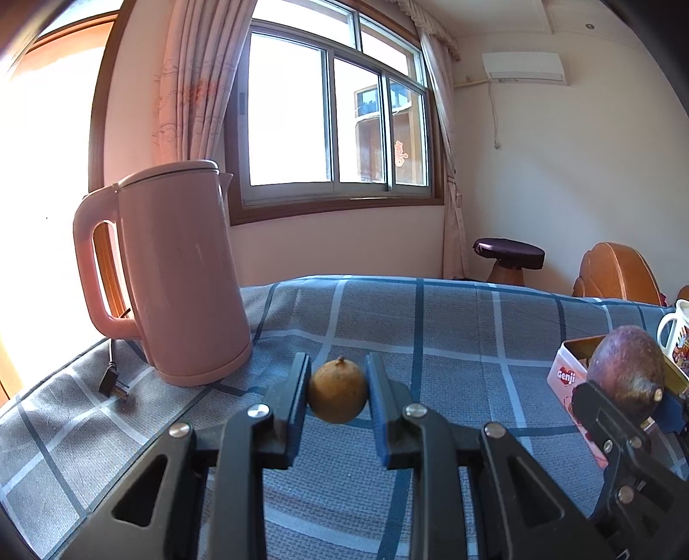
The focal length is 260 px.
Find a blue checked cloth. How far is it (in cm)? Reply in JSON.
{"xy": [452, 327], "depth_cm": 29.3}
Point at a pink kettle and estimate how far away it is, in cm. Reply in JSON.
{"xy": [172, 275], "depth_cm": 21.7}
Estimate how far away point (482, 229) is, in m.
2.183
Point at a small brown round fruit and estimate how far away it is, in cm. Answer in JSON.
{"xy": [337, 391], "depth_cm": 9.7}
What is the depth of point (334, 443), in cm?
18.4
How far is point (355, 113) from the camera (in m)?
1.365
